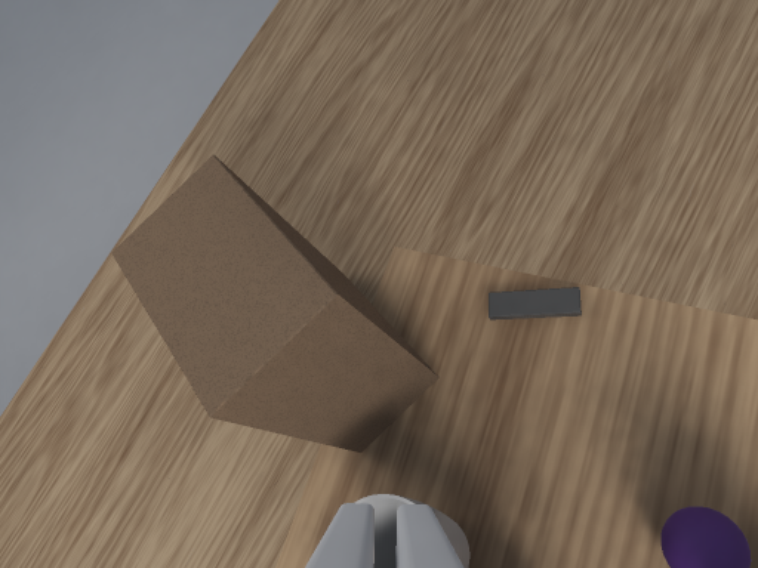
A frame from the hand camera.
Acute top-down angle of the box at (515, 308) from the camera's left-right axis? 4 degrees
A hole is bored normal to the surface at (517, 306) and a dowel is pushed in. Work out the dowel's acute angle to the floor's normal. 2 degrees
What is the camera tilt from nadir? 30 degrees
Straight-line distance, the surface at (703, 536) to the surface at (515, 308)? 0.18 m
